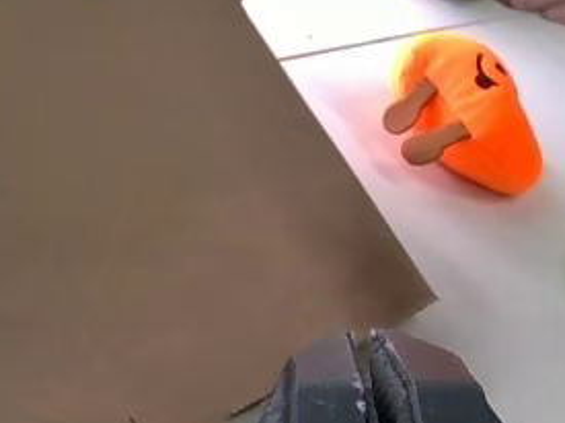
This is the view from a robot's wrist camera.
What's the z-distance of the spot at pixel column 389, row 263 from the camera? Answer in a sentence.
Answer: That's 29.0 cm.
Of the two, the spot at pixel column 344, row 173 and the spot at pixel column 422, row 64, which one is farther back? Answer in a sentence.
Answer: The spot at pixel column 422, row 64, it's more distant.
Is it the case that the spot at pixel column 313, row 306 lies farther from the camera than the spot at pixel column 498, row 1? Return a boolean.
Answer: False
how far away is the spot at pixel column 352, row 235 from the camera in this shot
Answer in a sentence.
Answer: I'd say 28.4 cm.
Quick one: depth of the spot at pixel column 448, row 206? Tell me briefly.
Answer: Looks like 37.7 cm.
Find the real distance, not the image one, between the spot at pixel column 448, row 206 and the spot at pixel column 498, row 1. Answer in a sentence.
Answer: My estimate is 32.5 cm.
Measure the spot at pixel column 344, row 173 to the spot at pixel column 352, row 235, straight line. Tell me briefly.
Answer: roughly 2.5 cm
